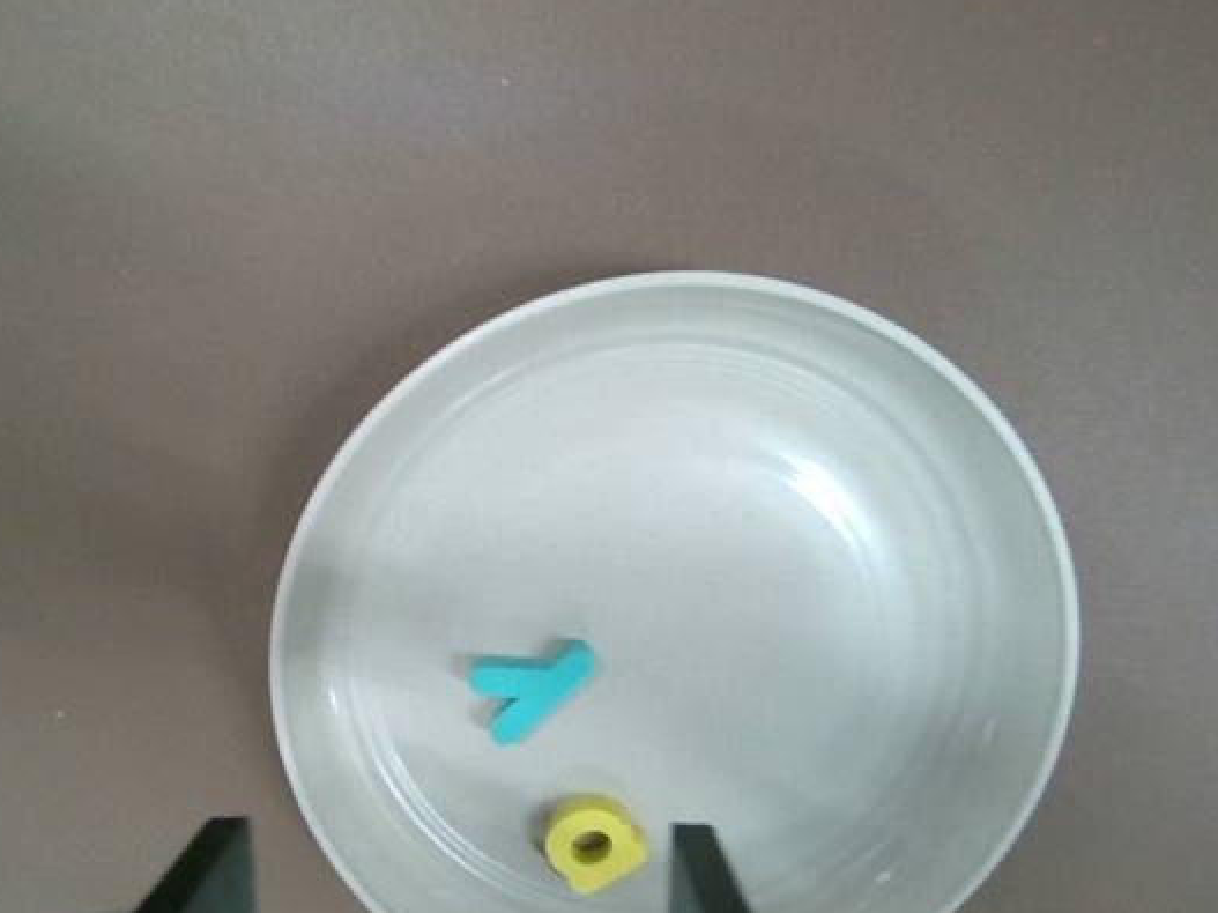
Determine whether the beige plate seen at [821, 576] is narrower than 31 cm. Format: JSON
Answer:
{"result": true}
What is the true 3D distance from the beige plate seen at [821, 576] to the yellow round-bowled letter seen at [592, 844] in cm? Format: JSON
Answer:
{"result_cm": 9.9}
